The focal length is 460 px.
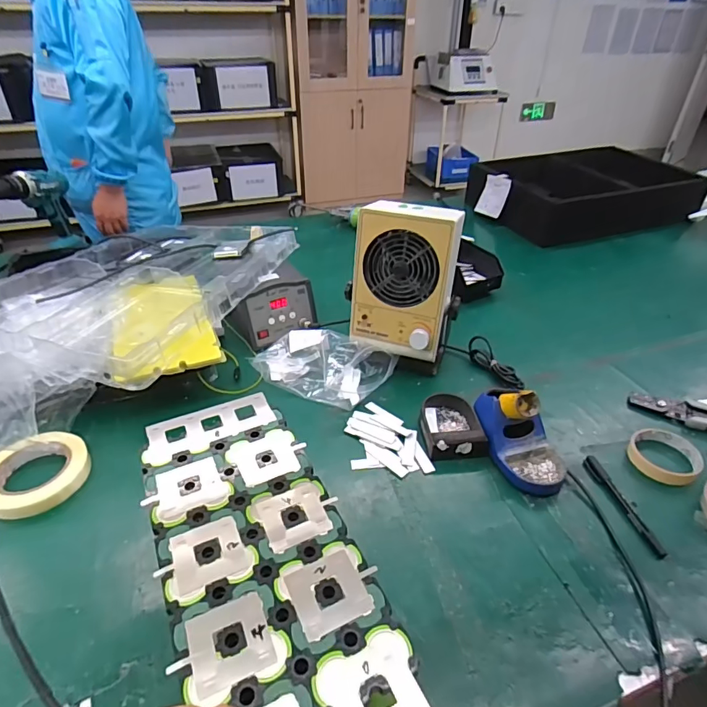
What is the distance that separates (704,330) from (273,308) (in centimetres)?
76.5

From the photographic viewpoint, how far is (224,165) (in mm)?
2575

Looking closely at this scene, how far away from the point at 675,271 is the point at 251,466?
1.041 meters

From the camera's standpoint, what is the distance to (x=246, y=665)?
0.287 metres

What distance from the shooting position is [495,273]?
904 millimetres

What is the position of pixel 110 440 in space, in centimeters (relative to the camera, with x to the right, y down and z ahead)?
(-32.8, 11.8, 62.2)

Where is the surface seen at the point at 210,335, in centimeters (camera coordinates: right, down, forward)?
(-20.6, -2.6, 66.1)

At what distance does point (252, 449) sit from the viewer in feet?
1.418

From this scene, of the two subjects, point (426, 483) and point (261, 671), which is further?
point (426, 483)

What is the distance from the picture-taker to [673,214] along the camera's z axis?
1.159m

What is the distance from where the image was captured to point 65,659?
408mm

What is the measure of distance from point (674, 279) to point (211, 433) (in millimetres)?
1012

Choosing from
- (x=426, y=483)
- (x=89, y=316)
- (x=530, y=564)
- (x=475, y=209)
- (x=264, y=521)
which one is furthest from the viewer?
(x=475, y=209)

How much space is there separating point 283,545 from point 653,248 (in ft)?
3.823

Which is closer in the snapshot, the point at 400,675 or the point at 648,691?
the point at 400,675

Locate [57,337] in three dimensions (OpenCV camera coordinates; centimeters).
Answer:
(-41.2, -2.3, 64.1)

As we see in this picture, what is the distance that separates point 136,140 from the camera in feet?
4.004

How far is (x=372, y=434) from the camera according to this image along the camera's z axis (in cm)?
62.6

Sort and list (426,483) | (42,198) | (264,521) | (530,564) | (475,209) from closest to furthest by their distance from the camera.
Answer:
1. (264,521)
2. (530,564)
3. (426,483)
4. (42,198)
5. (475,209)

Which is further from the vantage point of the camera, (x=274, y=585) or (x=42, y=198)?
(x=42, y=198)

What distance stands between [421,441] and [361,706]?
373 millimetres

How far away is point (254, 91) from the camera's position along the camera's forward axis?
2435 mm

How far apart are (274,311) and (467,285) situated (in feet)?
1.193
